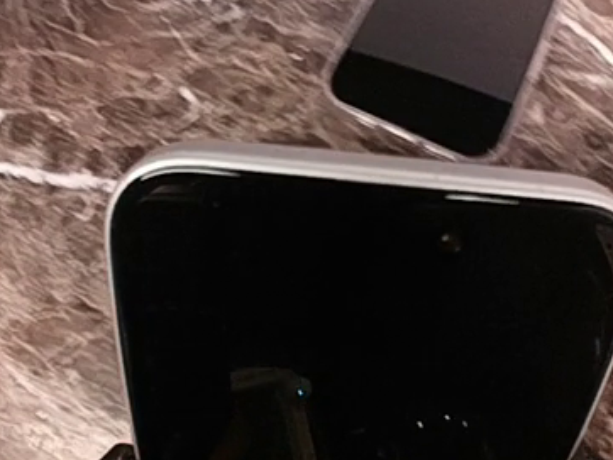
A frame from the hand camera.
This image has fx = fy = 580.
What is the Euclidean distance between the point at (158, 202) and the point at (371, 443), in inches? About 2.0 inches
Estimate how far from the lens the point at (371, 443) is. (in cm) About 9.1 centimeters
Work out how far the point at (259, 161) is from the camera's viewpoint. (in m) About 0.078 meters
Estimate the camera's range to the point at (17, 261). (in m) About 0.219 meters
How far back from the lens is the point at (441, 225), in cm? About 7.6 centimeters
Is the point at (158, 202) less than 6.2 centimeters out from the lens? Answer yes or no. No
